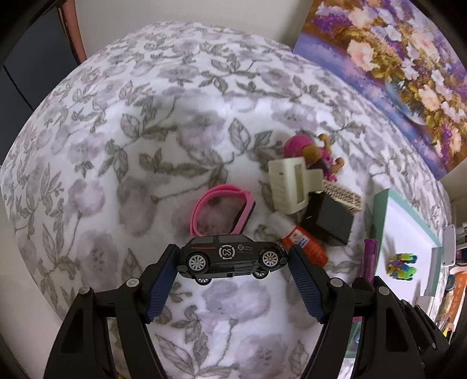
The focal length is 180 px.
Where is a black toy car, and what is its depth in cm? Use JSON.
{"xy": [227, 255], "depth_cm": 10.3}
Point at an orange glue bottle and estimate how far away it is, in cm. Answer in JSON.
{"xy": [292, 234], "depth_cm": 16.0}
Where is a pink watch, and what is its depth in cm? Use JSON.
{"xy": [222, 190], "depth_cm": 17.0}
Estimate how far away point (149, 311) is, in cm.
6.0
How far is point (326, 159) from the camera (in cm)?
18.4
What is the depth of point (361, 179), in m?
0.214
